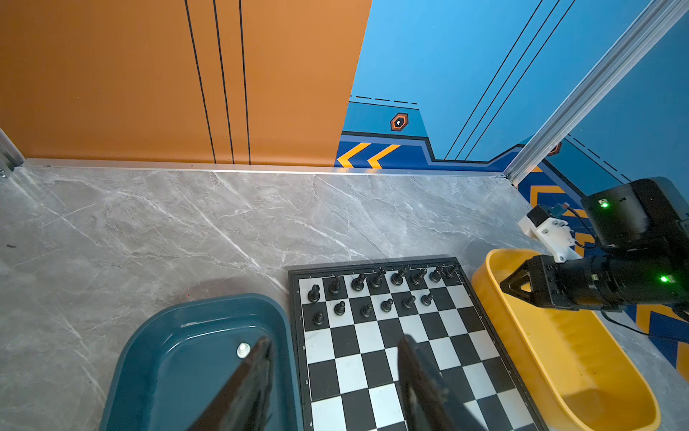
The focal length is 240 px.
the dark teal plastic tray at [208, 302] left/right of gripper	left
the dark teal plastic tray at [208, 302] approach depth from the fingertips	14.7 centimeters
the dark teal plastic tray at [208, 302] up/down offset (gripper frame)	down 12.6 centimeters
